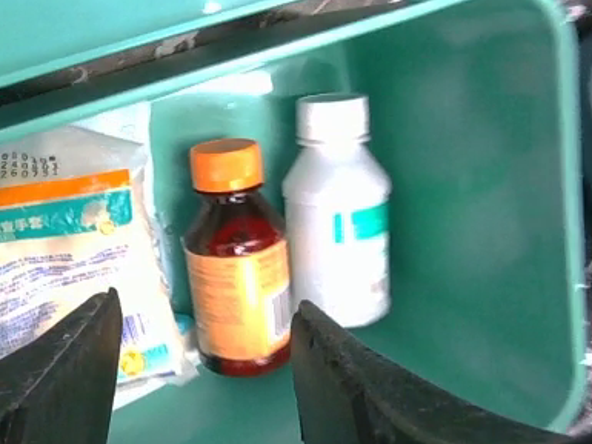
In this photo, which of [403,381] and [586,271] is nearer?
[403,381]

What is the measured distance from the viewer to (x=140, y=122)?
23.4cm

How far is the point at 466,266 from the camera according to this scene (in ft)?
0.83

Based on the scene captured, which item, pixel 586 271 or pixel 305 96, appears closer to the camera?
pixel 305 96

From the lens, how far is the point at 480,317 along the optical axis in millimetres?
254

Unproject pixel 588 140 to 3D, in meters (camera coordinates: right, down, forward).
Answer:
(0.151, -0.042, 0.338)

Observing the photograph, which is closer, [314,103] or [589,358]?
[314,103]

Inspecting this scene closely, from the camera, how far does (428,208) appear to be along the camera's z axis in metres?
0.26

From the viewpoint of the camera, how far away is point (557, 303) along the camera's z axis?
0.701 ft

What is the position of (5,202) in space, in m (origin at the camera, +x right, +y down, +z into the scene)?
(-0.103, -0.007, 0.203)

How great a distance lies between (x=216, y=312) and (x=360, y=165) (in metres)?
0.09

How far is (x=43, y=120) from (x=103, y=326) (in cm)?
4.8

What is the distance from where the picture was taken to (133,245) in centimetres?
22.5

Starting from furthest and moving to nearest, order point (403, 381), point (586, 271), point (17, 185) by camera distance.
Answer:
point (586, 271) → point (17, 185) → point (403, 381)

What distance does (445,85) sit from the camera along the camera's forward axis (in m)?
0.23

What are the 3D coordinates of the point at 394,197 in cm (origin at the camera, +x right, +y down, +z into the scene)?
(4.4, -1.1, 28.2)

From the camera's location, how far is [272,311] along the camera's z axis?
0.26 m

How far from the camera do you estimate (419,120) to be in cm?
24.6

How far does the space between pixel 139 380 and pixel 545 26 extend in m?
0.21

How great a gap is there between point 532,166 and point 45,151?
16.3cm

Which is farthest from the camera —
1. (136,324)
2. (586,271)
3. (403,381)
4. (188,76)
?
(586,271)

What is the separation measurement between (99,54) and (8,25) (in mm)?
24

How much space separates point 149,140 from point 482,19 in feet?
0.42
